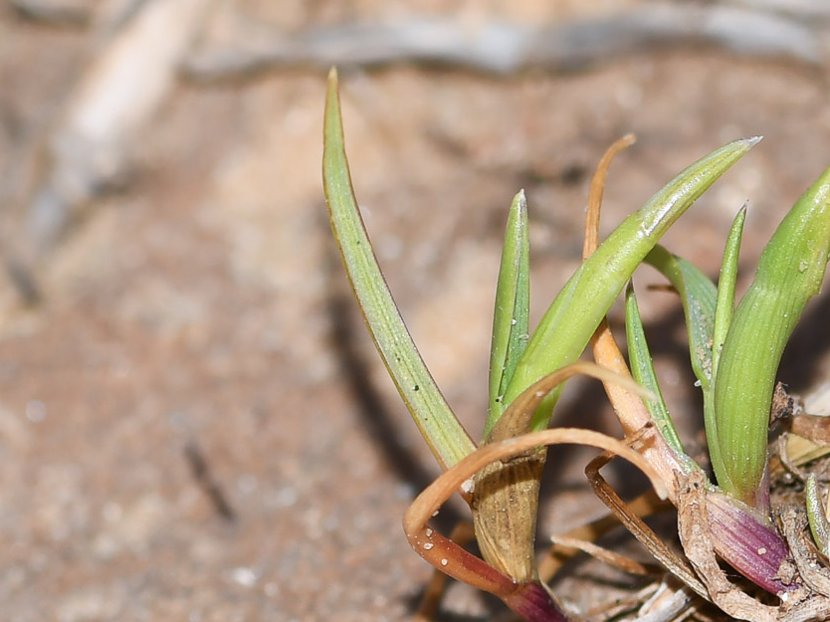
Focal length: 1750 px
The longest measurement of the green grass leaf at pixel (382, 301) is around 0.02 m.
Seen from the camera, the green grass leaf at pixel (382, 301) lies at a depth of 0.09 m.
